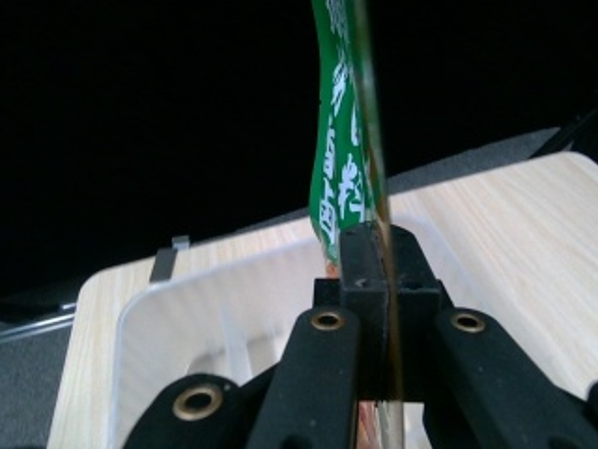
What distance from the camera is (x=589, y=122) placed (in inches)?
45.27

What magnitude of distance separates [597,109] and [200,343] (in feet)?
4.304

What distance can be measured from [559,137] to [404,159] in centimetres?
52.3

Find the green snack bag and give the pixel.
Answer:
(348, 141)

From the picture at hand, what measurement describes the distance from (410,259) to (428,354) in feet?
0.071

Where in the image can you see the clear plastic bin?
[180,337]

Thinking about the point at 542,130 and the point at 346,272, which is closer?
the point at 346,272

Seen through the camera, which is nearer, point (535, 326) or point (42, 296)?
point (535, 326)

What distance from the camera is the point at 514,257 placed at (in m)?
0.385

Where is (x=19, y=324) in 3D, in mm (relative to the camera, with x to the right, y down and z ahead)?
(-808, 291, 1244)

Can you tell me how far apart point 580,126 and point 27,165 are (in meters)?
1.457

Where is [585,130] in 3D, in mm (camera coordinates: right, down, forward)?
(884, -291, 1175)

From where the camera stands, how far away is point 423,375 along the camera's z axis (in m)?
0.076

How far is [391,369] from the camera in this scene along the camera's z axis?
0.078 meters

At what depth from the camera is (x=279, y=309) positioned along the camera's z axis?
350 millimetres

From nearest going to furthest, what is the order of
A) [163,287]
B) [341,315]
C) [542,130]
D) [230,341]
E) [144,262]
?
1. [341,315]
2. [163,287]
3. [230,341]
4. [144,262]
5. [542,130]

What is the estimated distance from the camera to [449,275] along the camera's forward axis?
288 mm

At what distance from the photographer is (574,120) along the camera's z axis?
3.929 ft

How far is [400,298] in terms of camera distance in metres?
0.074
